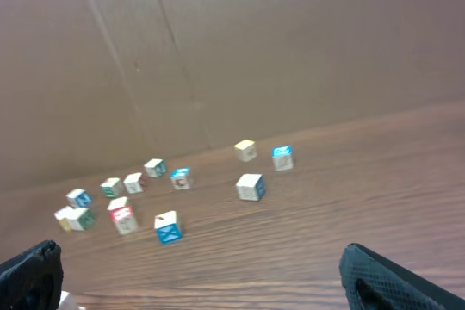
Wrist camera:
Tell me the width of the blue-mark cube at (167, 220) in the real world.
approx. 3.5 centimeters
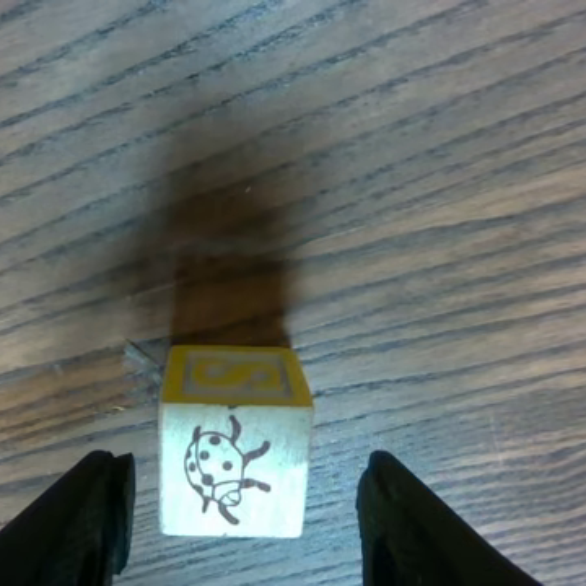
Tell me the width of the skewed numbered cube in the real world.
approx. 2.9 centimeters
